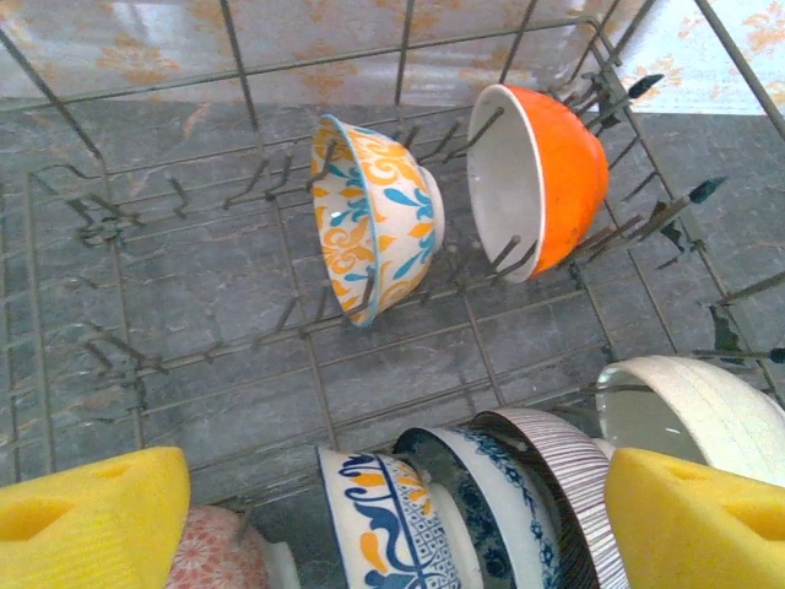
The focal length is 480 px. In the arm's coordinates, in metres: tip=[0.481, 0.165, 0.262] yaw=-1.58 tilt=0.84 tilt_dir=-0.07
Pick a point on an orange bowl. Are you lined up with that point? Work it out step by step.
Orange bowl: at (537, 168)
Where the gripper would land, going straight down: (381, 478)
Offset right in the picture ≈ 0.075 m
Offset up in the picture ≈ 0.141 m
Picture right, in the arm's axes = (cos(yaw), sin(yaw)) = (cos(-1.58), sin(-1.58)) = (-0.009, -1.000)
Picture up, in the arm's axes = (-sin(yaw), cos(yaw)) = (1.000, -0.009)
Move = offset right * picture right + offset up * picture up = 0.075 * (-0.009, -1.000) + 0.141 * (1.000, -0.009) = (0.140, -0.076) m
Target = tip + move = (0.481, 0.165) + (0.140, -0.076) = (0.621, 0.089) m
Distance to move = sqrt(0.140^2 + (-0.076)^2) = 0.159 m
Lined up (within 0.02 m)? 0.159 >= 0.02, so no
